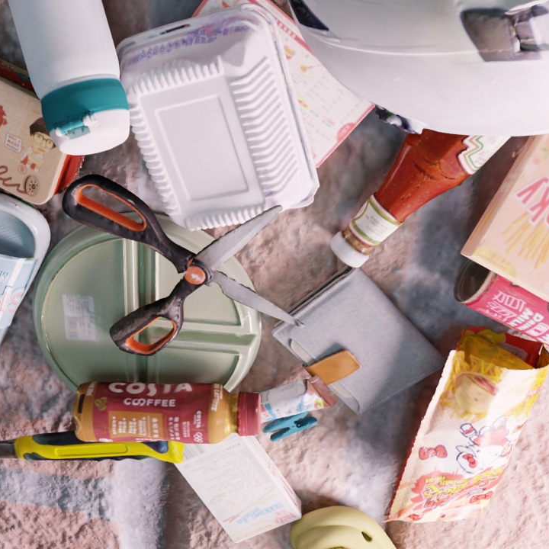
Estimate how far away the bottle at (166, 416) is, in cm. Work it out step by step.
Edges: (72, 412), (260, 414)
True size ≈ 18.0 cm
Apparent size = √((260 - 72)² + (414 - 412)²) = 188 px
Focal length ≈ 700 px
Depth = focal length · true size / apparent size = 700 · 18.0 / 188 = 67.0 cm
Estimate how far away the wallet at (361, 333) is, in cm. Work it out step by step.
Edges: (310, 292), (402, 391)
True size ≈ 12.6 cm
Apparent size = √((402 - 310)² + (391 - 292)²) = 135 px
Depth = focal length · true size / apparent size = 700 · 12.6 / 135 = 65.3 cm
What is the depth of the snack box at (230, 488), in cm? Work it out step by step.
Edges: (204, 444), (268, 531)
True size ≈ 11.5 cm
Apparent size = √((268 - 204)² + (531 - 444)²) = 108 px
Depth = focal length · true size / apparent size = 700 · 11.5 / 108 = 74.5 cm
